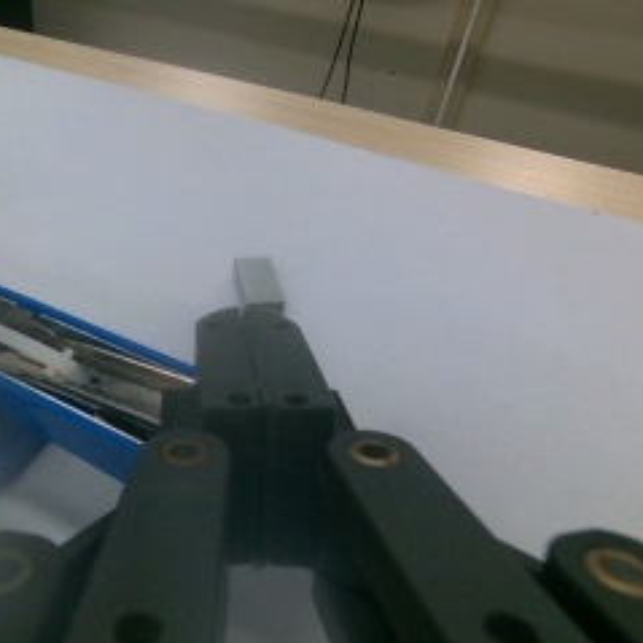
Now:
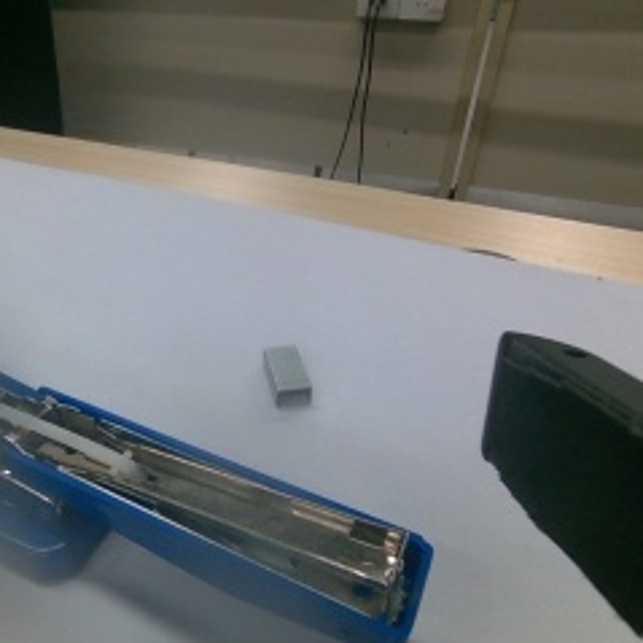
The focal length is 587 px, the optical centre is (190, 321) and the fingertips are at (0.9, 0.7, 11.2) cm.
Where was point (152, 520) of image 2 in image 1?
[91, 426]
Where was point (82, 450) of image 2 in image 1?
[14, 347]
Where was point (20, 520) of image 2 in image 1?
out of view
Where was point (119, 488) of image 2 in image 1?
[57, 390]
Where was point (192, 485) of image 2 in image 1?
[141, 389]
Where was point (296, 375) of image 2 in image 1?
[269, 288]
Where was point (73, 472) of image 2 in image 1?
[2, 370]
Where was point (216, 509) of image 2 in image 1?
[166, 416]
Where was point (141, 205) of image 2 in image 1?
[111, 103]
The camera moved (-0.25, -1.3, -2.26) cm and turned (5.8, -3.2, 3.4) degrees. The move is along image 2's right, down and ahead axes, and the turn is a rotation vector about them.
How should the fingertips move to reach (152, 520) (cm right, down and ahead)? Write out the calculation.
Same point in image 1: (91, 426)
Lens distortion: small
Corrected for the turn = (91, 426) rotated by (-5.8, 3.2, -3.4) degrees = (131, 492)
Parallax in y = 492 − 520 = -28 px
Pixels from centre = 492 − 321 = 171 px
Depth = (focal length × move down − pixels from centre × move ahead) ÷ parallax = (587 × (-1.3) − 171 × (-2.26)) ÷ (-28) = (-763.1 − (-386.46)) ÷ (-28) = -376.64 ÷ (-28) = 13.5 cm
Right of the camera = (x − centre x) × depth ÷ focal length = (152 − 190) × 13.5 ÷ 587 = -0.9 cm
Down from the camera = (y − centre y) × depth ÷ focal length = (520 − 321) × 13.5 ÷ 587 = 4.6 cm
From the fingertips = (right, down, depth) − fingertips = (-0.9, 4.6, 13.5) − (0.9, 0.7, 11.2) = (-1.8, 3.9, 2.3) cm
Would the fingertips close on that exact spot? no
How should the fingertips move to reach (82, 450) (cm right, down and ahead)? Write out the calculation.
Same point in image 1: (14, 347)
Lens distortion: small
Corrected for the turn = (14, 347) rotated by (-5.8, 3.2, -3.4) degrees = (51, 416)
Parallax in y = 416 − 450 = -34 px
Pixels from centre = 416 − 321 = 95 px
Depth = (focal length × move down − pixels from centre × move ahead) ÷ parallax = (587 × (-1.3) − 95 × (-2.26)) ÷ (-34) = (-763.1 − (-214.7)) ÷ (-34) = -548.4 ÷ (-34) = 16.1 cm
Right of the camera = (x − centre x) × depth ÷ focal length = (82 − 190) × 16.1 ÷ 587 = -3.0 cm
Down from the camera = (y − centre y) × depth ÷ focal length = (450 − 321) × 16.1 ÷ 587 = 3.5 cm
From the fingertips = (right, down, depth) − fingertips = (-3.0, 3.5, 16.1) − (0.9, 0.7, 11.2) = (-3.9, 2.8, 4.9) cm
Would the fingertips close on that exact spot? no
